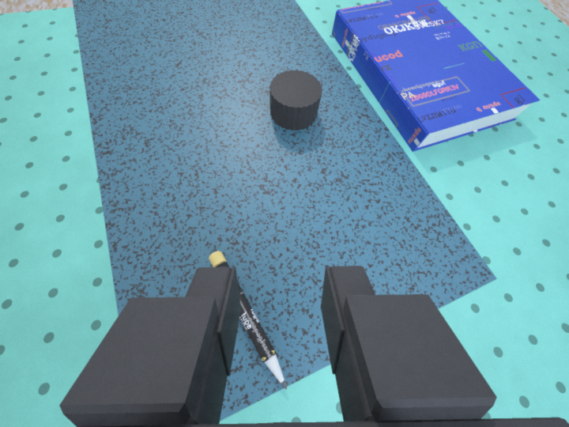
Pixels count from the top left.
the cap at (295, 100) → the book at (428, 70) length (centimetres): 14
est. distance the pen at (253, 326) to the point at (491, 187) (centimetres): 23
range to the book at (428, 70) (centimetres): 23
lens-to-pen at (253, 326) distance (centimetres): 15
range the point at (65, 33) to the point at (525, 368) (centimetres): 52
